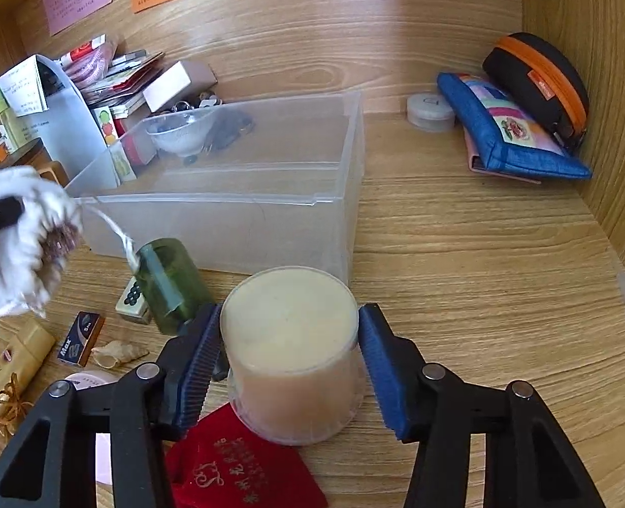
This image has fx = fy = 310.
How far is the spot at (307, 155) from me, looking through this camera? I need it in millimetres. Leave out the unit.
304
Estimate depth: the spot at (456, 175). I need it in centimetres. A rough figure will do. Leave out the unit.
28
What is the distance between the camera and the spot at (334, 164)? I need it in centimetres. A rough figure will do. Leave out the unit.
30
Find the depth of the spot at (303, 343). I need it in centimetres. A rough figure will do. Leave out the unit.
10
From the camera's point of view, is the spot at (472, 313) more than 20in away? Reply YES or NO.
NO
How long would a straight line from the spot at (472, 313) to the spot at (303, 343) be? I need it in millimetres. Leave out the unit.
129
